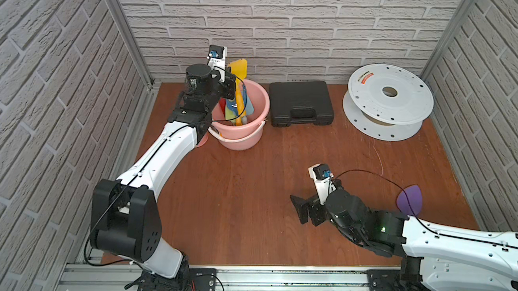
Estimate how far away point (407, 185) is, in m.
0.927
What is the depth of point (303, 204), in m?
0.686
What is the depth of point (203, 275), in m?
0.763
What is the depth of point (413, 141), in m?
1.049
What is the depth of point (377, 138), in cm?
104.9
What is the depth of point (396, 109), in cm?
102.0
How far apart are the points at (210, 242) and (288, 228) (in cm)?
23.3
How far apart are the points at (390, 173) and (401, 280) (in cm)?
36.0
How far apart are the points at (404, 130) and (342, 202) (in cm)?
61.8
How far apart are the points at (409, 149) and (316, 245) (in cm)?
48.4
